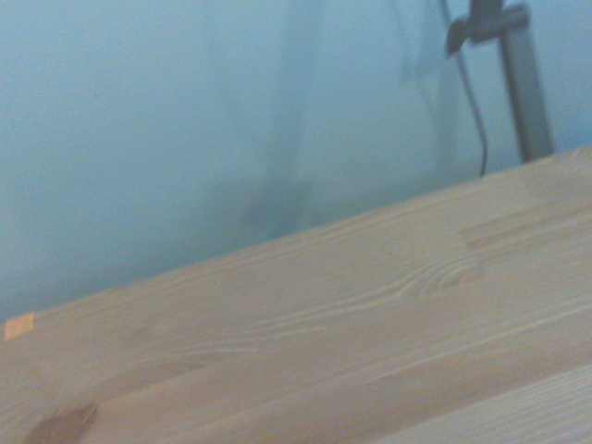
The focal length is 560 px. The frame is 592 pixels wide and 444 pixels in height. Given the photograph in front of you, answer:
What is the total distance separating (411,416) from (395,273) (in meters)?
0.101

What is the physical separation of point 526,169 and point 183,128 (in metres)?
0.419

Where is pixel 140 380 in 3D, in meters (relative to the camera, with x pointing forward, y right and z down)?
(0.371, -0.101, 0.100)

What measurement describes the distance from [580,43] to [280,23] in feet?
1.473

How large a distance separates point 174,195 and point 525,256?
0.492 m

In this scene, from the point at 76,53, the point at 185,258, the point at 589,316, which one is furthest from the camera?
the point at 185,258

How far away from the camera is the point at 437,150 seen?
2.804ft

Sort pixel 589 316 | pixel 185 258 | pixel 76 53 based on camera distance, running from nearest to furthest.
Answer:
pixel 589 316, pixel 76 53, pixel 185 258

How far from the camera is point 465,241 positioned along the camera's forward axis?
16.23 inches

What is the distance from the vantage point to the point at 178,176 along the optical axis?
0.747 meters

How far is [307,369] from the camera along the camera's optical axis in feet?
1.203

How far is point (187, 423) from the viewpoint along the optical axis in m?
0.353

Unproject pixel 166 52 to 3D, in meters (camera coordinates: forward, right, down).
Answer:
(0.645, -0.145, -0.202)

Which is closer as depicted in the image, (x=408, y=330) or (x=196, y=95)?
(x=408, y=330)

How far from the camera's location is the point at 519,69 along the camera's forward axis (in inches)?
21.60

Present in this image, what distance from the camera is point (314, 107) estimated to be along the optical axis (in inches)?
29.11

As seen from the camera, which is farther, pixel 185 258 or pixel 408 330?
pixel 185 258

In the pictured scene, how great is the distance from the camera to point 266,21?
0.630 metres

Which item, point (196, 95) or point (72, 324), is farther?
point (196, 95)

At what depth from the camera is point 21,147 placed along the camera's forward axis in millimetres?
663

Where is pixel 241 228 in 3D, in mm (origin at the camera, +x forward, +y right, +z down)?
(837, -77, 0)

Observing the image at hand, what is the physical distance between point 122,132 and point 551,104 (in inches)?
25.43

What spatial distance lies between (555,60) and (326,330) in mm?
634
